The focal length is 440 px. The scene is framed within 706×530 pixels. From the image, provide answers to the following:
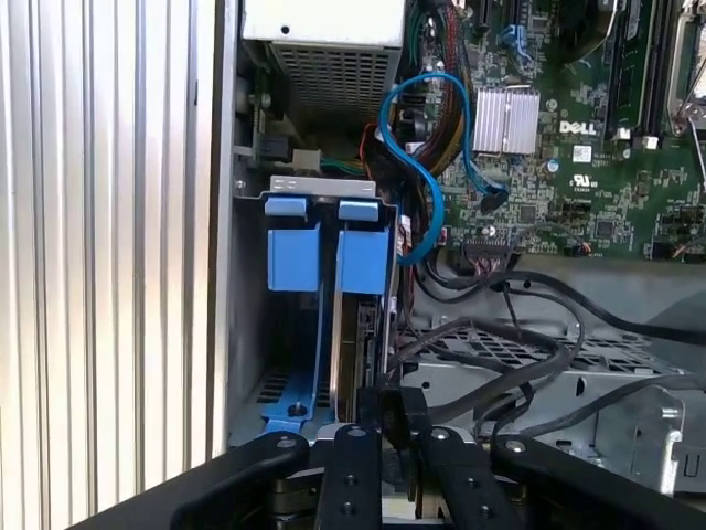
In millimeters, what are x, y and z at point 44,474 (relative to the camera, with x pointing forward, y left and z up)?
(363, 260, -172)

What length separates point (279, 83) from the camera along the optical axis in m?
0.205

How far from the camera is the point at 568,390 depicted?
247mm

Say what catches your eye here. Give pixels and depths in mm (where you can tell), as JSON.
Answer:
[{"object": "black wire plug", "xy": [393, 410]}, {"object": "disk", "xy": [357, 330], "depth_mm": 193}]

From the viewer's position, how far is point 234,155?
7.17 inches

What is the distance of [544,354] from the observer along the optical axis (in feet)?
0.914

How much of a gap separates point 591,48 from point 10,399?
497 millimetres

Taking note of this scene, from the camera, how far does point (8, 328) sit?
1.157 feet

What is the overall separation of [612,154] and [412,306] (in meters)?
0.181

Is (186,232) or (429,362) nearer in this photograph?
(429,362)

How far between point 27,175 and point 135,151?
0.292 ft

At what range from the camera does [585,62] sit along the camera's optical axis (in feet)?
0.993

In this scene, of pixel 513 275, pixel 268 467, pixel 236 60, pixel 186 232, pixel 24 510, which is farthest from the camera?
pixel 24 510

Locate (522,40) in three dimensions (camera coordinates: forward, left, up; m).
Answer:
(0.299, -0.116, 0.159)

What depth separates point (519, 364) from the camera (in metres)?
0.256

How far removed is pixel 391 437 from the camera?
5.67 inches

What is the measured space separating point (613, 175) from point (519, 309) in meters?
0.118

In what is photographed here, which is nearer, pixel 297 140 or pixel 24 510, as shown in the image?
pixel 297 140
